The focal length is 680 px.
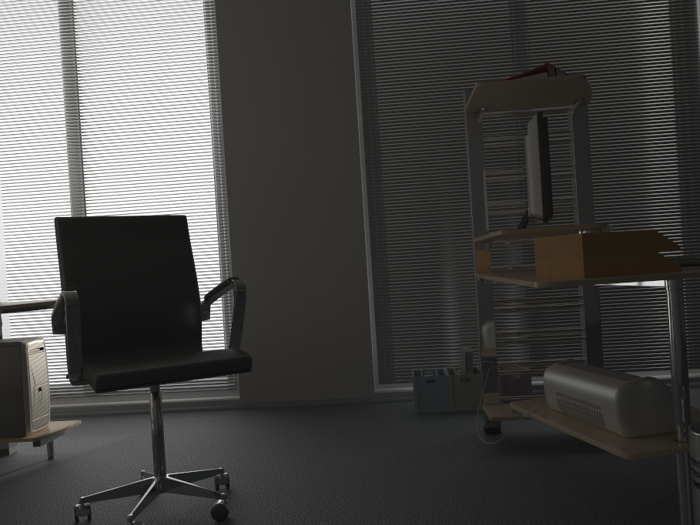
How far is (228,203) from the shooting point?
4046 millimetres

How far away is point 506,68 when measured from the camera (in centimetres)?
401

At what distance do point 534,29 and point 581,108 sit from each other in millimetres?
1144

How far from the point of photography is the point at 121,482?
2.70 meters

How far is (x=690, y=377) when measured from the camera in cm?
387

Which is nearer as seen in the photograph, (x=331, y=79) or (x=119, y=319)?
(x=119, y=319)

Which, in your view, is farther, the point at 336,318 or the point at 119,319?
the point at 336,318

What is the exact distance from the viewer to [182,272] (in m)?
2.61

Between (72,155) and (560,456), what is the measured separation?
335cm

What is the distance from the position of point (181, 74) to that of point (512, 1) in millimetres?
2010

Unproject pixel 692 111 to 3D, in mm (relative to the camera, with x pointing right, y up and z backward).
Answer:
(1966, 868, -3940)

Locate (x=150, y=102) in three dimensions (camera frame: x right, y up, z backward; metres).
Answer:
(-1.25, 1.00, -4.27)

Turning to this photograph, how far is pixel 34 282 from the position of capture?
4.19 m

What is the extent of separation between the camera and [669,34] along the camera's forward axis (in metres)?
3.94

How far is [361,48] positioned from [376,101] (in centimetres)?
33

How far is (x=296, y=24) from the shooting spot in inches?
158

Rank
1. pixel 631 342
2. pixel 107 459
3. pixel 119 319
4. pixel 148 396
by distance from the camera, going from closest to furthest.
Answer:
pixel 119 319 → pixel 107 459 → pixel 631 342 → pixel 148 396

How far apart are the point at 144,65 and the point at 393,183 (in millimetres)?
1686

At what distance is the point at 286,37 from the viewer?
4.03 metres

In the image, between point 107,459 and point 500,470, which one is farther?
point 107,459

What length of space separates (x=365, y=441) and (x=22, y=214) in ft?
8.57

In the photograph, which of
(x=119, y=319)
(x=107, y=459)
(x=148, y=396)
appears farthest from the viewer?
(x=148, y=396)

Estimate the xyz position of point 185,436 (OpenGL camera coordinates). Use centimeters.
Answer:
(-82, -87, -340)
